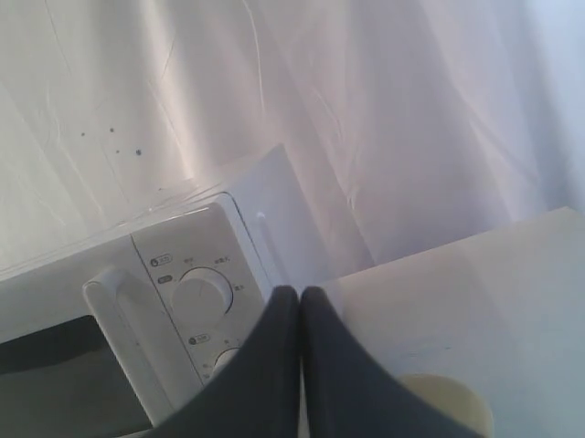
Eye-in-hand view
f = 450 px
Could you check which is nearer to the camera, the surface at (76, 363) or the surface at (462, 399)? Measured from the camera, the closer of the surface at (76, 363) and the surface at (462, 399) is the surface at (462, 399).
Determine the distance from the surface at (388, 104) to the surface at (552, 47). The estimated distance from the surface at (552, 47) to the surface at (388, 104) is 255 mm.
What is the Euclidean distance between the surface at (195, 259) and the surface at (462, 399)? Between the surface at (195, 259) and the surface at (462, 399), the distance is 229 mm.
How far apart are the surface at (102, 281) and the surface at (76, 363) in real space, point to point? The real-world distance between the surface at (102, 281) and the surface at (76, 363) is approximately 131 mm.
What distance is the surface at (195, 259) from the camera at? The surface at (195, 259) appears at a camera distance of 359 mm.
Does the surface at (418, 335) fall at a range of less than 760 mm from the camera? Yes.
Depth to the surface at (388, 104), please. In camera coordinates, the surface at (388, 104) has a depth of 751 mm.
